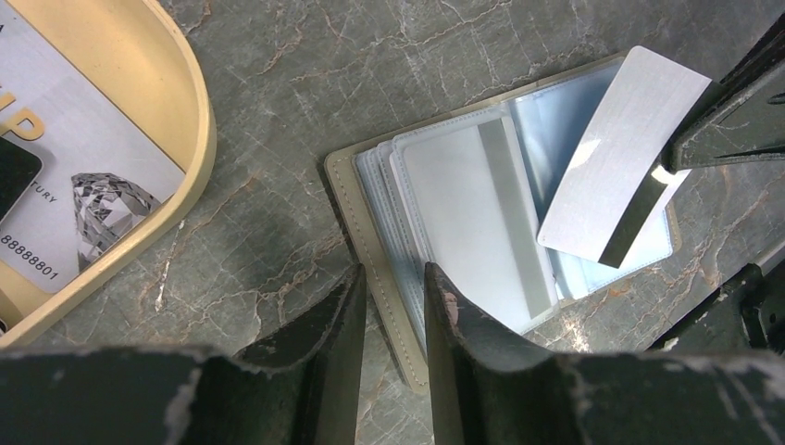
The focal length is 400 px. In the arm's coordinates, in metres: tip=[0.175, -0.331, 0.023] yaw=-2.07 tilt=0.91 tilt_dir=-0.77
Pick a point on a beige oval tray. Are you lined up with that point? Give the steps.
Beige oval tray: pixel (118, 37)
Going straight down, the gripper lands at: (388, 271)
Gap right in the picture: about -0.089 m
Gap up in the picture: about 0.078 m
Picture right, in the arm's axes = (cos(yaw), sin(yaw)) = (cos(-2.07), sin(-2.07)) = (-0.479, -0.878)
Picture up, in the arm's axes = (-sin(yaw), cos(yaw)) = (0.878, -0.479)
Move = gap right * picture right + gap up * picture up = -0.089 * (-0.479, -0.878) + 0.078 * (0.878, -0.479) = (0.111, 0.041) m
Goal = tip + move = (0.175, -0.331) + (0.111, 0.041) = (0.286, -0.290) m
Length of the move = sqrt(0.111^2 + 0.041^2) = 0.118 m
Lined up (within 0.02 m)? 0.118 >= 0.02, so no
